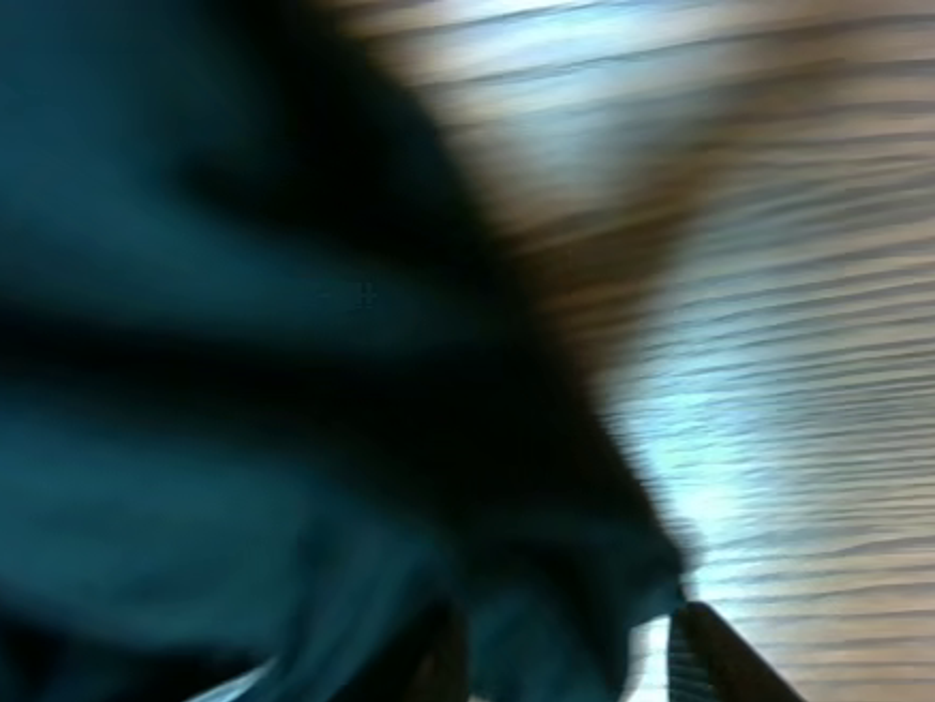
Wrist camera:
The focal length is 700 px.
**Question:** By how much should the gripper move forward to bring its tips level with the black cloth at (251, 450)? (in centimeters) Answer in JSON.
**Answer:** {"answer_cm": 6.9}

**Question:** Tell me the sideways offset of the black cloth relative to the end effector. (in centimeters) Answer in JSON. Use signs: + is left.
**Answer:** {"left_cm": 7.4}

